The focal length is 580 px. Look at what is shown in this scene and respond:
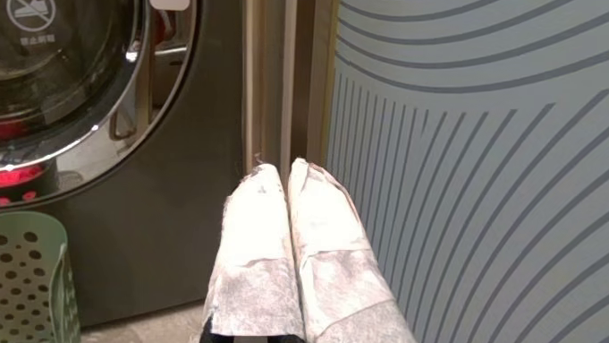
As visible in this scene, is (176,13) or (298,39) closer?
(298,39)

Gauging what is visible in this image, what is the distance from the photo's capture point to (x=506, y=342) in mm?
285

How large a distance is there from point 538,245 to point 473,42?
0.297ft

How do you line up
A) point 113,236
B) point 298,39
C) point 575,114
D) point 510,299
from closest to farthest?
1. point 575,114
2. point 510,299
3. point 298,39
4. point 113,236

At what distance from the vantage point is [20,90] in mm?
677

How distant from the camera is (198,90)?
77.2cm

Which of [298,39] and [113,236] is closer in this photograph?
[298,39]

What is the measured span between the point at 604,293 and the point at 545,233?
3.1 centimetres

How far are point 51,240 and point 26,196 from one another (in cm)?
7.1

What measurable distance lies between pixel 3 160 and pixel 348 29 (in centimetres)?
55.2

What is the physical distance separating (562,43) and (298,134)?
0.611ft

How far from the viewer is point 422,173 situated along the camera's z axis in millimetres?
316

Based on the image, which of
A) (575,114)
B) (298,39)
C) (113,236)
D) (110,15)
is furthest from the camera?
(113,236)

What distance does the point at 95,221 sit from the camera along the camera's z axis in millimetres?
806

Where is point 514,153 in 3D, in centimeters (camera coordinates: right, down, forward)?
(8.6, -0.7, 25.3)

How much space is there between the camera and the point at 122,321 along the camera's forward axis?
0.942 metres

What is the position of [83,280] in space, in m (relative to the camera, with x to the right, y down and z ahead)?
(-0.344, 0.169, 0.859)

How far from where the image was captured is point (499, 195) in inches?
10.44

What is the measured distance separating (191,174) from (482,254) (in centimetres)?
60.9

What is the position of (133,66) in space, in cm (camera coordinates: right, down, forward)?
(-21.4, -13.1, 70.9)

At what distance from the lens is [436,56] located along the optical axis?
0.284m

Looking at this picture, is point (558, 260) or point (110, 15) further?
point (110, 15)

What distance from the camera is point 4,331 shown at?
2.587 ft
